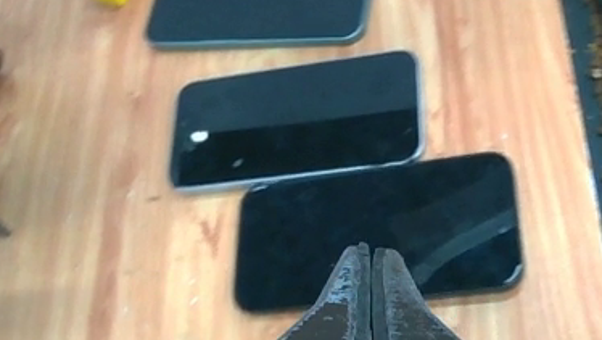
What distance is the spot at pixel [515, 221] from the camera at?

32.1cm

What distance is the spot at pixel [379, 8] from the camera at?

41.3cm

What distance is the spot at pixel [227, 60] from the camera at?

43.8cm

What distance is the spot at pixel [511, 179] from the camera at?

33.1cm

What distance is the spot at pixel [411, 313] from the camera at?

10.2cm

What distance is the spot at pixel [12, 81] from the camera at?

49.8cm

